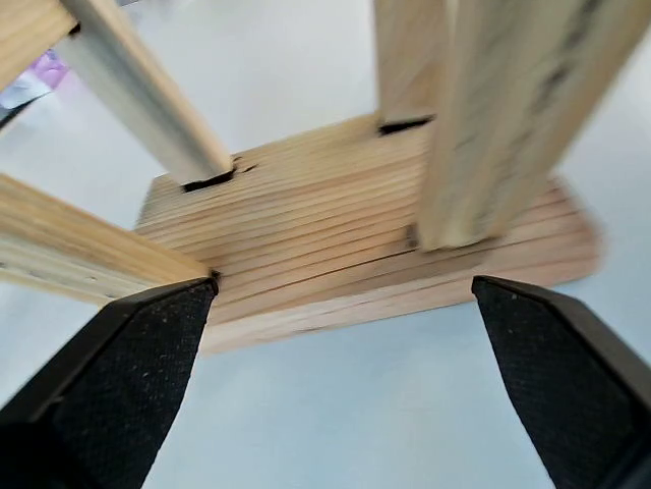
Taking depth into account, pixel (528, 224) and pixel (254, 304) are 0.124 metres apart.
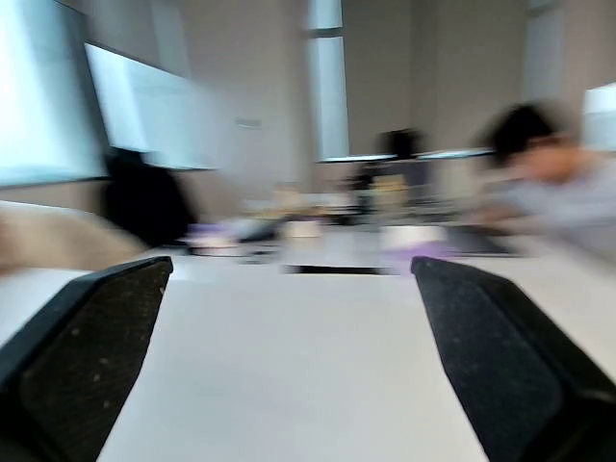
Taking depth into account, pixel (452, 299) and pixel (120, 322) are 0.085 metres apart.
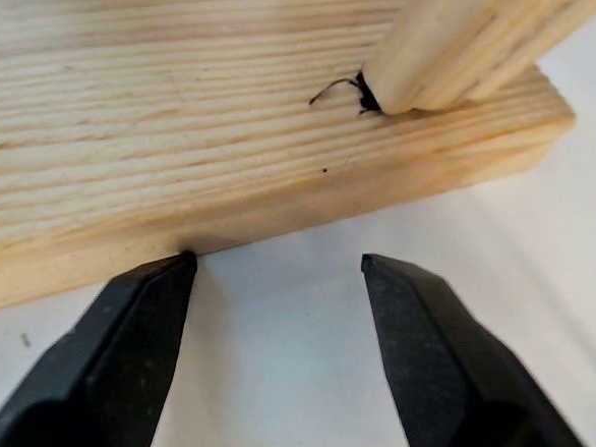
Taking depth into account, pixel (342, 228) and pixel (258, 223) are 0.034 metres apart.
